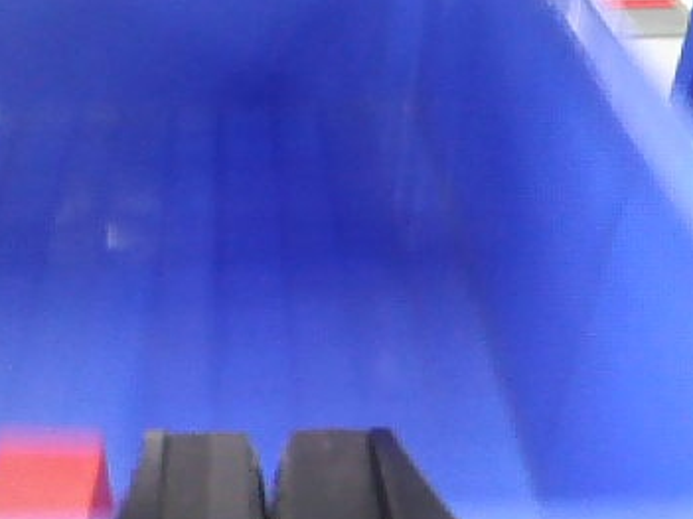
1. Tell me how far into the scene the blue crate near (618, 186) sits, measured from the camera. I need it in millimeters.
323 mm.
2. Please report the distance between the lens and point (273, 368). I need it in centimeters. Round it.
About 44 cm from the camera.
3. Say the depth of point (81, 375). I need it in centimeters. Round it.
43 cm or so.
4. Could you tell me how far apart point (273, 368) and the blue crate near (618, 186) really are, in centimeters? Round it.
I'd say 18 cm.
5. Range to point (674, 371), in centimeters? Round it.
29 cm.
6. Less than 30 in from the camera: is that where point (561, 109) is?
Yes
